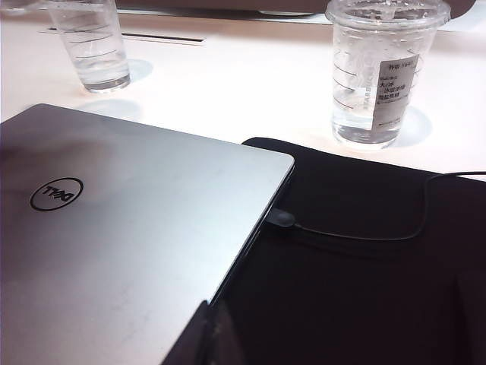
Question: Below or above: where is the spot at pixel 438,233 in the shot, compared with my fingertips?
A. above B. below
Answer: A

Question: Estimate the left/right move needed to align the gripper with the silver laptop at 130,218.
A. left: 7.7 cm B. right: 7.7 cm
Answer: A

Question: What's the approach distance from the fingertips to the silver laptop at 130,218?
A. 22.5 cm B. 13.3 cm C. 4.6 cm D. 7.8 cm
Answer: B

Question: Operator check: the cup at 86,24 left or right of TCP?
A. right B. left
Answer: B

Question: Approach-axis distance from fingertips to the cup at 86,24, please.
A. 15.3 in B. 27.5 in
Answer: A

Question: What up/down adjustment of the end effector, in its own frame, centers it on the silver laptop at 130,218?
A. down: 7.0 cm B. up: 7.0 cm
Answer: A

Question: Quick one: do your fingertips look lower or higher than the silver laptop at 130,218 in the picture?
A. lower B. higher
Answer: A

